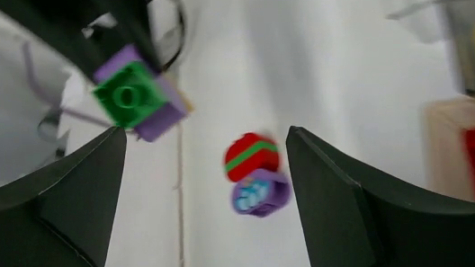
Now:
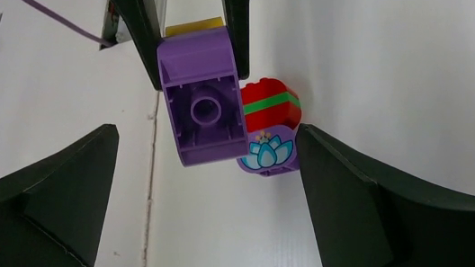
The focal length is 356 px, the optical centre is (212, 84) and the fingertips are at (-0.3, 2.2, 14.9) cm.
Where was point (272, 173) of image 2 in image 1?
[260, 212]
